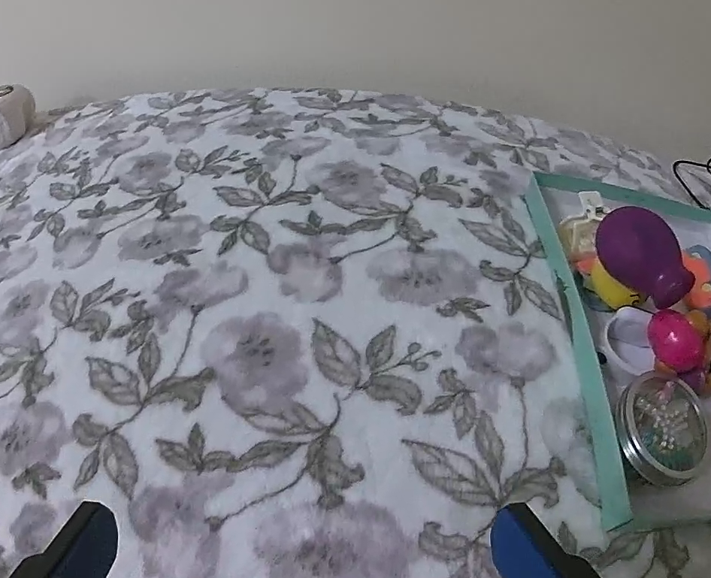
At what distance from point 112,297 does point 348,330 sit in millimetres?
177

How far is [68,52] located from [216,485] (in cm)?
70.7

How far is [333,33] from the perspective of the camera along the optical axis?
52.5 centimetres

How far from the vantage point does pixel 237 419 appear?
0.820 ft

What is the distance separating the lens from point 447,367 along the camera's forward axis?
10.94 inches

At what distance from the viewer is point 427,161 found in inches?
16.98

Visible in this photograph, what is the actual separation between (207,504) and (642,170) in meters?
0.561

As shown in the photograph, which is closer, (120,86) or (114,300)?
(114,300)

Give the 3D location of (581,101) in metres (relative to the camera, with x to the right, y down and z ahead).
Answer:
(0.296, -0.255, 0.519)

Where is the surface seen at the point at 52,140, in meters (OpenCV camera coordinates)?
(-0.399, -0.225, 0.514)

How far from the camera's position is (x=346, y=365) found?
27.6cm

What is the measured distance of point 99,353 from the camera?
27.9cm

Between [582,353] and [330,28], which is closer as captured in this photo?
[582,353]

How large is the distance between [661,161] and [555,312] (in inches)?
14.45

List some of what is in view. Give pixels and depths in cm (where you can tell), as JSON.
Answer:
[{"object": "clear lid", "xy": [665, 432]}, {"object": "purple vase-shaped toy", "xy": [641, 252], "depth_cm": 24.7}, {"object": "shallow teal tray", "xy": [577, 342], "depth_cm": 27.9}, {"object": "small pale ball", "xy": [0, 116], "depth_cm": 48.2}]

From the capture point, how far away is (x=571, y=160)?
45.7 cm

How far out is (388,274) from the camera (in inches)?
12.94

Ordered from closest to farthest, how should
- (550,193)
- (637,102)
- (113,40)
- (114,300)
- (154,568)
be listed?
(154,568) → (114,300) → (550,193) → (637,102) → (113,40)
